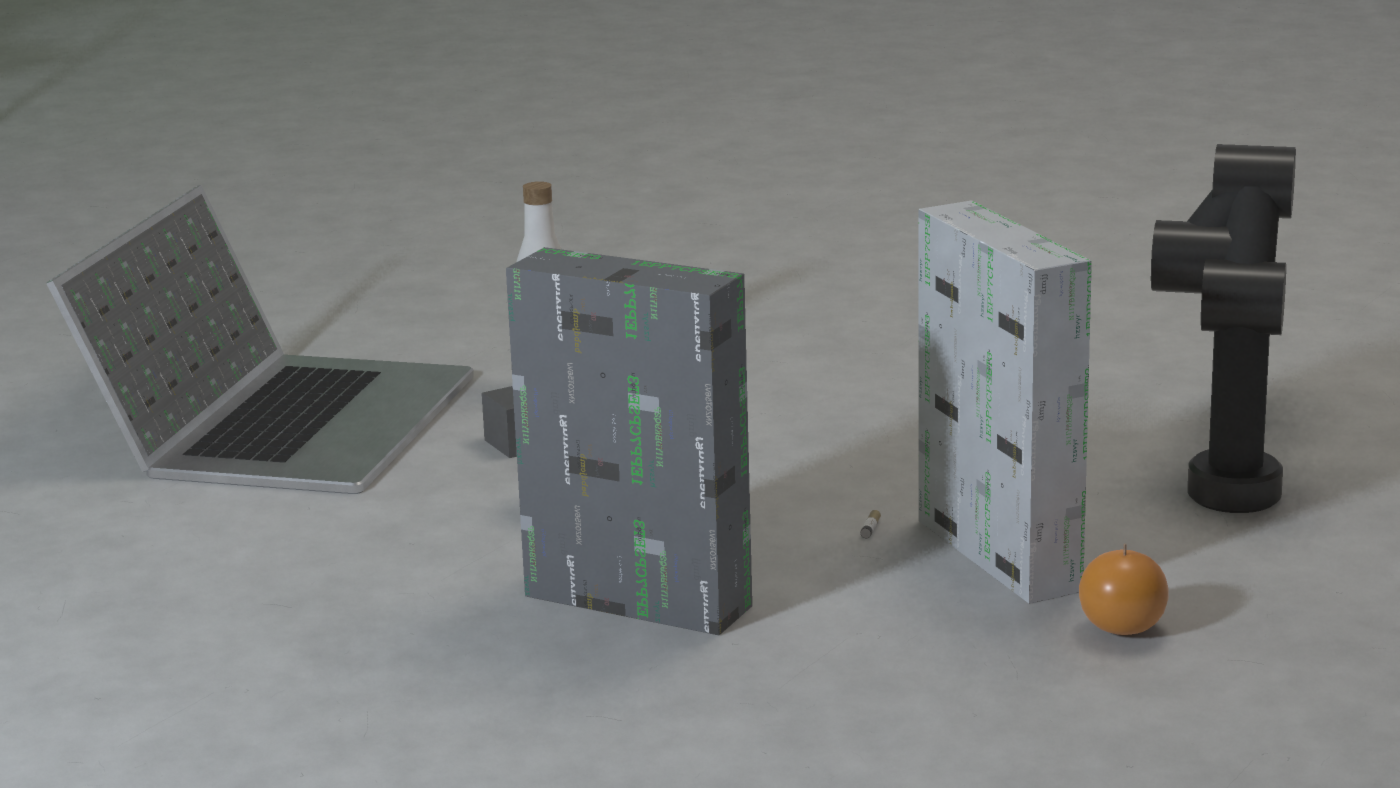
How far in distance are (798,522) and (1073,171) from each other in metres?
1.242

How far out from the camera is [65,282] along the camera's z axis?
8.319 feet

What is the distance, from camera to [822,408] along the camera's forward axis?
2.699 metres

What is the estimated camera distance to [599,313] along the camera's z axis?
214.8 centimetres

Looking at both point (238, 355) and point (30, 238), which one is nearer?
point (238, 355)

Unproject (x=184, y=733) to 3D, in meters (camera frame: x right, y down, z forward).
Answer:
(-0.412, 0.272, 2.063)

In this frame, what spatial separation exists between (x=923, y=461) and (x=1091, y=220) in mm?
1001

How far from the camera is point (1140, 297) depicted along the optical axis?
3.006 m

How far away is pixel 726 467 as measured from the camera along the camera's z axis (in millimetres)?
2166

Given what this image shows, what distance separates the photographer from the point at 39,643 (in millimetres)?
2226

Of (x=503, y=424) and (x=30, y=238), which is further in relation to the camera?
(x=30, y=238)

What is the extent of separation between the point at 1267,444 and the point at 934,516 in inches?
15.78

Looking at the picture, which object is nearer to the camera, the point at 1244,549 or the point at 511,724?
the point at 511,724

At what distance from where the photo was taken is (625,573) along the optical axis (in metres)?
2.225

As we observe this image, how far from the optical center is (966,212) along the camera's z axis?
2292mm

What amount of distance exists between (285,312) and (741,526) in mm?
1011

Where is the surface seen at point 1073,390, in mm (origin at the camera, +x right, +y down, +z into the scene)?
(317, -3, 2188)
